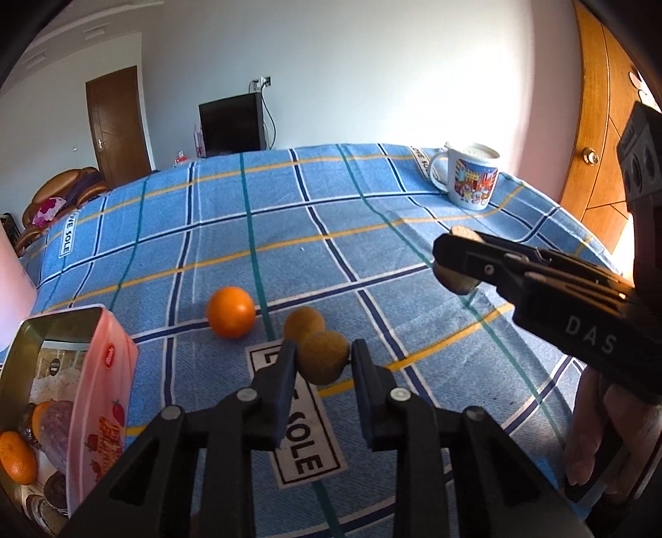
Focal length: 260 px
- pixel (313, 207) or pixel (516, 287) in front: pixel (516, 287)
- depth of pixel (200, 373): 14.4 centimetres
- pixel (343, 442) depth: 11.7 centimetres
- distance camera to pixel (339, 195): 33.3 centimetres
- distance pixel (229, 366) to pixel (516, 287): 16.2 centimetres
